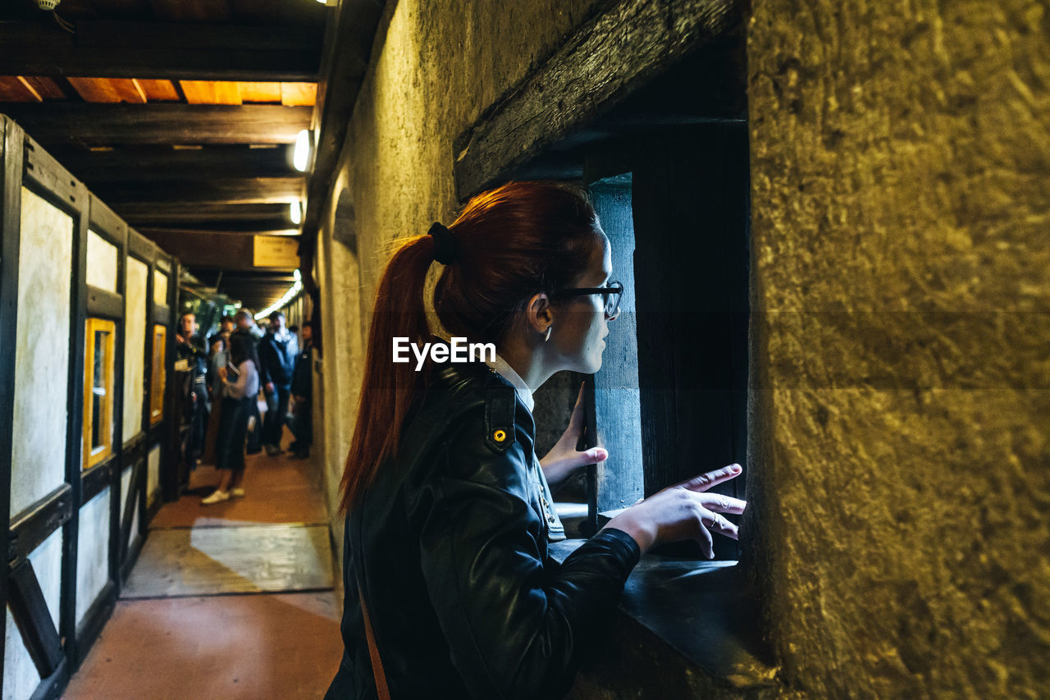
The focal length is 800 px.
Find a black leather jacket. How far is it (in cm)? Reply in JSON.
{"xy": [471, 558], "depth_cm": 87.0}
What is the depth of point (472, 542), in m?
0.88
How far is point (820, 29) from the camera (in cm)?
75.0
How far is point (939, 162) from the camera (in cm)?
67.2
